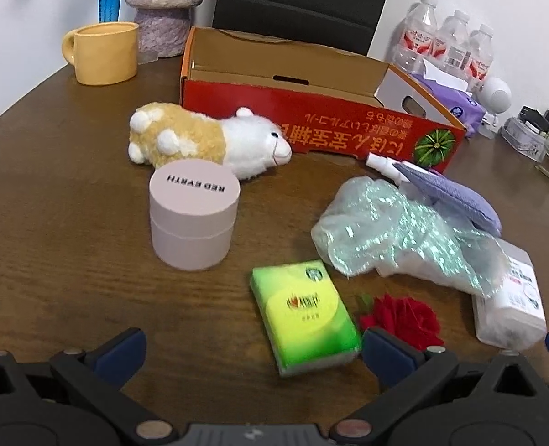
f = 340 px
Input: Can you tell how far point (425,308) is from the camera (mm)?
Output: 194 mm
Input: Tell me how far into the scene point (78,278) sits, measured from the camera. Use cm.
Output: 19.0 cm
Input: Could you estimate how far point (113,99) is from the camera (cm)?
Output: 37.3 cm
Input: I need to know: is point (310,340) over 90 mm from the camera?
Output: yes
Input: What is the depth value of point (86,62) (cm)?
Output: 37.3 cm
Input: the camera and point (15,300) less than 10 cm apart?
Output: no
